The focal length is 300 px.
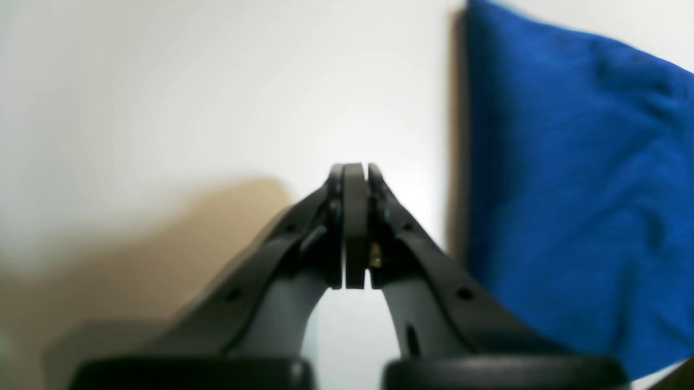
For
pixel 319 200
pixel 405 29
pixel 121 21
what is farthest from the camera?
pixel 405 29

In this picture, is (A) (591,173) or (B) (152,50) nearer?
(B) (152,50)

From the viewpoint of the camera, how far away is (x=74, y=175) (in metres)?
0.12

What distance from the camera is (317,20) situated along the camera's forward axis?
15.7 cm

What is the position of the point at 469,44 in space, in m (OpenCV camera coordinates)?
(0.071, -0.094, 0.179)

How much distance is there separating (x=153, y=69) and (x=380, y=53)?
11.2cm

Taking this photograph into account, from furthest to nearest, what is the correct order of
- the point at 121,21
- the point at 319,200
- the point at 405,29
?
the point at 405,29 > the point at 121,21 > the point at 319,200

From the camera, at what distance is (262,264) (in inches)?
2.81

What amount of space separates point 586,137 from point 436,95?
0.11 m

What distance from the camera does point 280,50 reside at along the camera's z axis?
15.0 cm

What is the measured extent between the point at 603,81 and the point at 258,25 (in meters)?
0.23

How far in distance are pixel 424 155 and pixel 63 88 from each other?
169 mm

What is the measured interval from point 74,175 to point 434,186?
0.17 meters

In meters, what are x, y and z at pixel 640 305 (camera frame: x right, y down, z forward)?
(0.186, 0.069, 0.186)

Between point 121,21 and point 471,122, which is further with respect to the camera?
point 471,122

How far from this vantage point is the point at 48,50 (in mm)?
121

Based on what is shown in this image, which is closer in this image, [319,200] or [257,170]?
[319,200]

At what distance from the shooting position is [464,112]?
0.17 m

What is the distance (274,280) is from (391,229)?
35 mm

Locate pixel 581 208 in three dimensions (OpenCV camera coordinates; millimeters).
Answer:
(145, 6, 186)

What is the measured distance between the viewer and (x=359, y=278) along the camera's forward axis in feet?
0.32

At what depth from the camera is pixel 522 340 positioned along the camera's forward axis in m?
0.05

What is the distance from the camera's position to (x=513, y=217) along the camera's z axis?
168 mm
